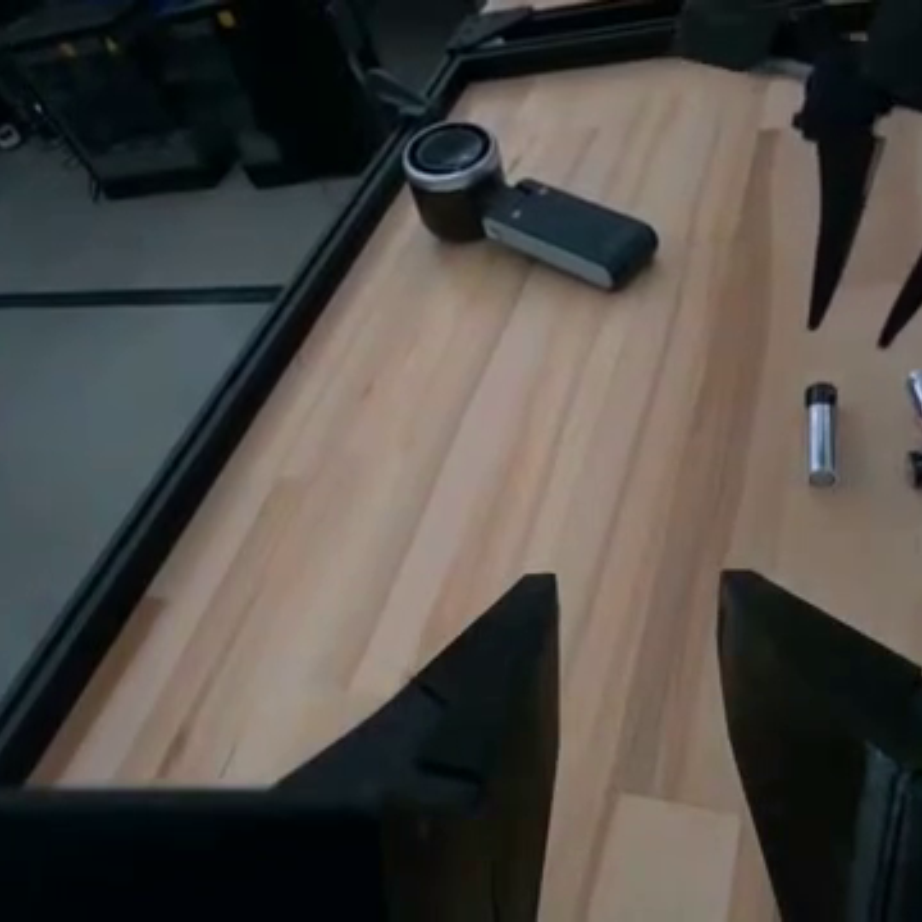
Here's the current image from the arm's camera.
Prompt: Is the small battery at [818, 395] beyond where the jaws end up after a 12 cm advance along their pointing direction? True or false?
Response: True.

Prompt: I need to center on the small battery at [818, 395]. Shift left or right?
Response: Right.

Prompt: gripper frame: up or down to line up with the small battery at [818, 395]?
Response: Down.

